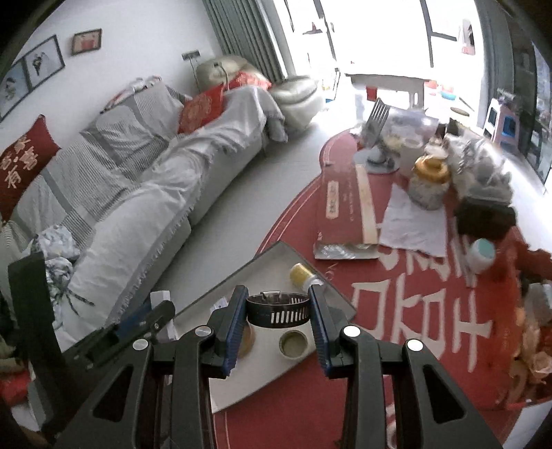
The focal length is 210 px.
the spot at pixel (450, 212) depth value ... 38.4 cm
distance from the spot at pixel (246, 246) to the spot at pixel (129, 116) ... 125.3 cm
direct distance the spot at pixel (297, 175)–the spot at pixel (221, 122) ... 62.4 cm
